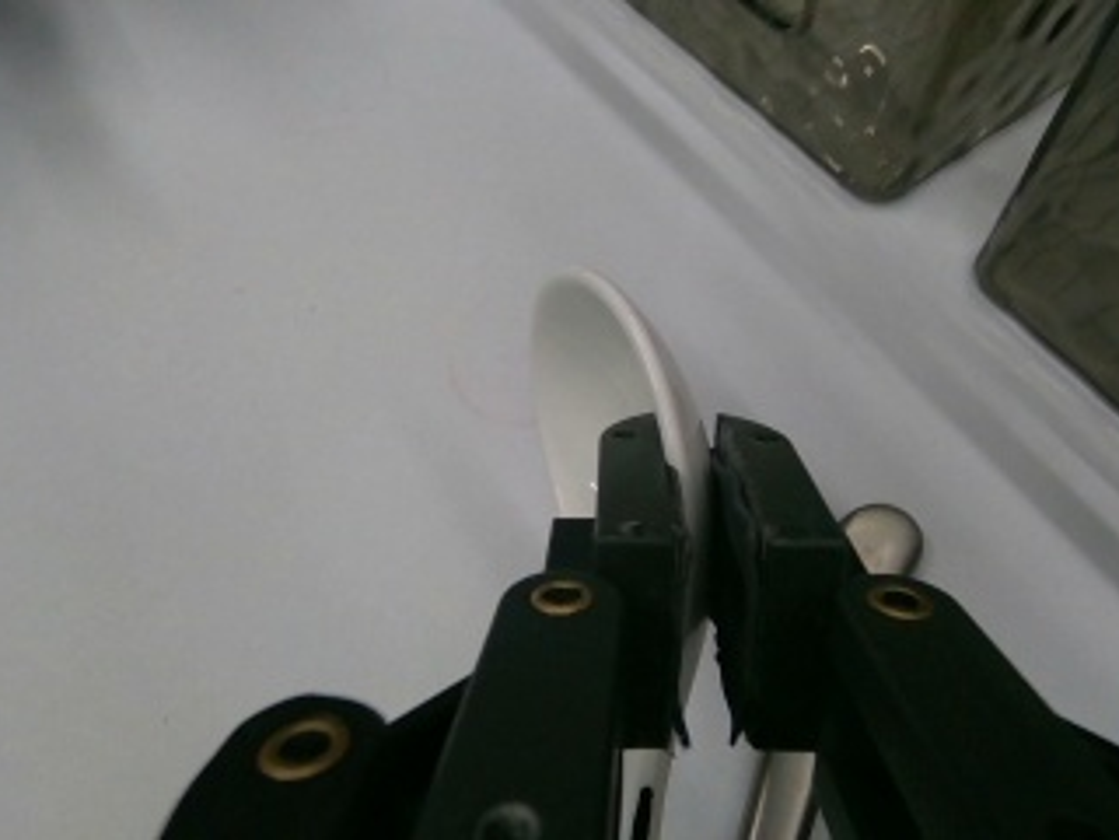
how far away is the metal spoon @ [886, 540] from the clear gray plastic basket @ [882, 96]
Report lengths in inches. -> around 3.9 inches
